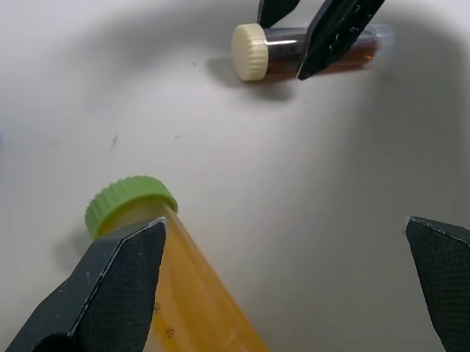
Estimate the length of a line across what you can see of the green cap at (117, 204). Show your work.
Real size ≈ 3.2 cm
Endpoints: (85, 215), (167, 189)
Size in the image = √((167 - 85)² + (215 - 189)²) = 86 px
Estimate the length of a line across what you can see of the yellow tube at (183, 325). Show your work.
Real size ≈ 2.8 cm
Endpoints: (158, 342), (230, 296)
Size in the image = √((230 - 158)² + (342 - 296)²) = 85 px
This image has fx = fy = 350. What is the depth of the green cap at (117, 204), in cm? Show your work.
Distance = focal length · real size / size in the image = 350 · 3.2 / 86 = 13.0 cm
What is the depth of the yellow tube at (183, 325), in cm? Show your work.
Distance = focal length · real size / size in the image = 350 · 2.8 / 85 = 11.5 cm
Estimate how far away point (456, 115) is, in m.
0.224
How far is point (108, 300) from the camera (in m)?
0.065
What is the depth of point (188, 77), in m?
0.216
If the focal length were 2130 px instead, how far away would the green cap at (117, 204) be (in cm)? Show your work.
Distance = focal length · real size / size in the image = 2130 · 3.2 / 86 = 79.3 cm
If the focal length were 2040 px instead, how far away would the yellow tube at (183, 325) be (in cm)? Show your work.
Distance = focal length · real size / size in the image = 2040 · 2.8 / 85 = 67.2 cm
